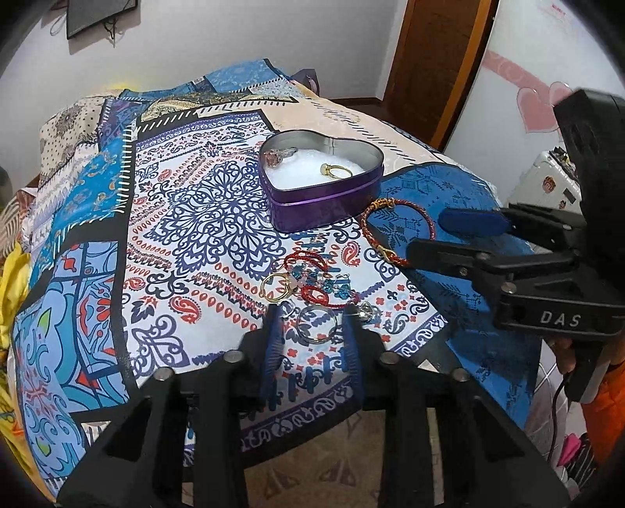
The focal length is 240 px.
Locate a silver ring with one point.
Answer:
(282, 155)

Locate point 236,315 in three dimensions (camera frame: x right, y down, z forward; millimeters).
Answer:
(-39, 32, 115)

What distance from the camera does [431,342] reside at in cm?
11.5

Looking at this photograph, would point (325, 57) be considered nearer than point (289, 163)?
No

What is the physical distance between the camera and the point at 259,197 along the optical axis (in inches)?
7.44

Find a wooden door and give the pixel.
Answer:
[437, 58]

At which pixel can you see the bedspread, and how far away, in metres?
(156,242), 0.143 metres

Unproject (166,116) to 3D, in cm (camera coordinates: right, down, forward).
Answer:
(-19.2, -17.8, 23.6)

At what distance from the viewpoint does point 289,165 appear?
0.18m

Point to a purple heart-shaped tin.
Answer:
[326, 206]

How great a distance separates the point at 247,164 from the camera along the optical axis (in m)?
0.21

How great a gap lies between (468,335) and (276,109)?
0.34 metres

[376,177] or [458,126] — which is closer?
[376,177]

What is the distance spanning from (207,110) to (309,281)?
0.889 ft

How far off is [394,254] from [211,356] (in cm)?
12.5

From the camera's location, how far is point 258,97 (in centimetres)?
30.5

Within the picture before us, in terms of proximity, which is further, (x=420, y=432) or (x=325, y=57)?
(x=325, y=57)

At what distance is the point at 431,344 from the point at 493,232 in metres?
0.10

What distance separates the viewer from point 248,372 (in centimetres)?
7.3

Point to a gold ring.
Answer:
(339,170)

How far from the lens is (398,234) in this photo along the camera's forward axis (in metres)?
0.16

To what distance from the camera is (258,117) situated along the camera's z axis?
0.27 m
